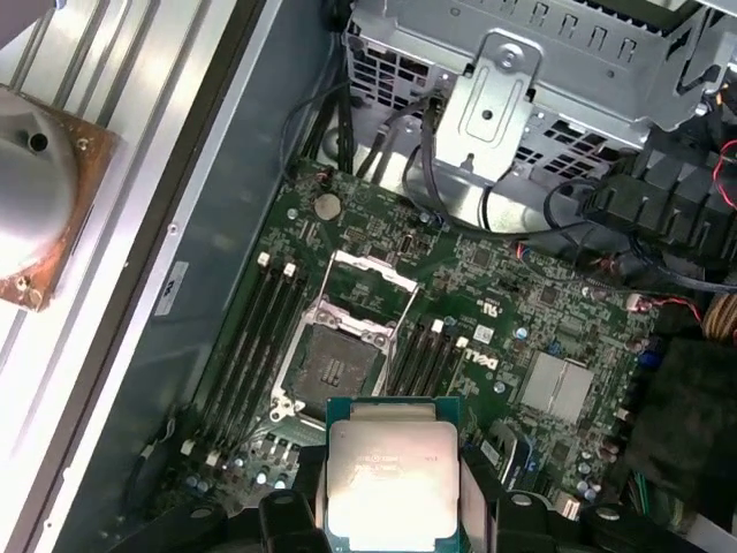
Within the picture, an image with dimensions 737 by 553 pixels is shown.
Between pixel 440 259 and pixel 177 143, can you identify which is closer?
pixel 177 143

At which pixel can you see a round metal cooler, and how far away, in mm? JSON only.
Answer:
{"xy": [33, 219], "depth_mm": 330}

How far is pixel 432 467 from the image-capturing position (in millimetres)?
147

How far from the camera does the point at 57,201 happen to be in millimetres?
342

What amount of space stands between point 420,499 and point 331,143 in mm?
290

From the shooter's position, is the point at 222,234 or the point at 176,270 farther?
the point at 222,234

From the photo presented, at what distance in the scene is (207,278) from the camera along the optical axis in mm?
282

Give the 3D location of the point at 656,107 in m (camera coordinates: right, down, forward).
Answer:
(0.160, -0.095, 0.248)

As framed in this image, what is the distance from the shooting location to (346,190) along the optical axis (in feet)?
1.15

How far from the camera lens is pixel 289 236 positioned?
0.35 m

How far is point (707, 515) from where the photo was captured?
9.52 inches

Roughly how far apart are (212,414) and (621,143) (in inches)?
13.11

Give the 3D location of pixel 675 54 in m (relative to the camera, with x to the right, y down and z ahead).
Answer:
(0.173, -0.127, 0.253)

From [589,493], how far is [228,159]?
0.34 metres

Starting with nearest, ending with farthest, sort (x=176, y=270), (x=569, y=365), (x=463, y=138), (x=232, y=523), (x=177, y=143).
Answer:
(x=232, y=523) → (x=177, y=143) → (x=176, y=270) → (x=463, y=138) → (x=569, y=365)

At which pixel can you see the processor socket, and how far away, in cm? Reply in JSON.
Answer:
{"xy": [335, 368], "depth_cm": 34.3}

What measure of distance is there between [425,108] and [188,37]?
22.4 cm

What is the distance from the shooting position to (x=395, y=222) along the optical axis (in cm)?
34.9

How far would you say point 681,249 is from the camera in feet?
0.94

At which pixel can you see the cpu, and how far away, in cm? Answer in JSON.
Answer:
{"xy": [389, 478], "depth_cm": 14.7}
